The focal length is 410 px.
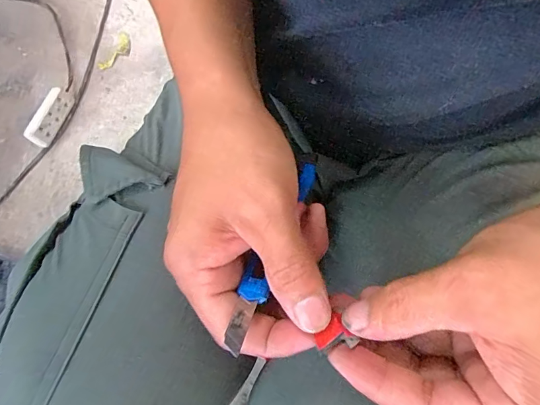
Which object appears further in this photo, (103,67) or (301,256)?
(103,67)

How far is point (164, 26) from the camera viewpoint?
0.227 m

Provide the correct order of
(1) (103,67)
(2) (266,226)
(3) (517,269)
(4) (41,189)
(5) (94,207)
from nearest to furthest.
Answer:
1. (3) (517,269)
2. (2) (266,226)
3. (5) (94,207)
4. (4) (41,189)
5. (1) (103,67)

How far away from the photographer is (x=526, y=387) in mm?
139

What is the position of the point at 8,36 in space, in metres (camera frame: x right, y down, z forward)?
(-0.552, -0.351, 0.860)

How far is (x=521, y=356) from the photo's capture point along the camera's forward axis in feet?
0.462

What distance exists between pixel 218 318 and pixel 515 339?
11.7 centimetres

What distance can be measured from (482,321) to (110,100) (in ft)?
2.607

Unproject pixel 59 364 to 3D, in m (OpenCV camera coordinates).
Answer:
(-0.100, 0.077, 0.196)

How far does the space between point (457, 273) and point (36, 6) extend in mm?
1006

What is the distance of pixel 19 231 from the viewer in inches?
27.52

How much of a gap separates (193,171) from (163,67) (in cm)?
71.0

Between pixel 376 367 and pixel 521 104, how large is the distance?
0.600ft

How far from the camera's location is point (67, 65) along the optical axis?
0.814 meters

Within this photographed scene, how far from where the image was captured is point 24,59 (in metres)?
0.827

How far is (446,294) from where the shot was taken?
151 mm

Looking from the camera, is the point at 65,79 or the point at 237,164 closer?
the point at 237,164

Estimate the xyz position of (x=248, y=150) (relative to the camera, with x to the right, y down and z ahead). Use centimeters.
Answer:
(-1.0, -2.3, 17.9)

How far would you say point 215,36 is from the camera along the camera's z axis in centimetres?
21.2

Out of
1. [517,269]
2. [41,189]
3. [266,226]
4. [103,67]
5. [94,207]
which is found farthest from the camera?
[103,67]

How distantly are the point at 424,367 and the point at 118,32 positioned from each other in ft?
2.908

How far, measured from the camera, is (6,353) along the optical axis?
0.730ft

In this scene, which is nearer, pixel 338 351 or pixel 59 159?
pixel 338 351
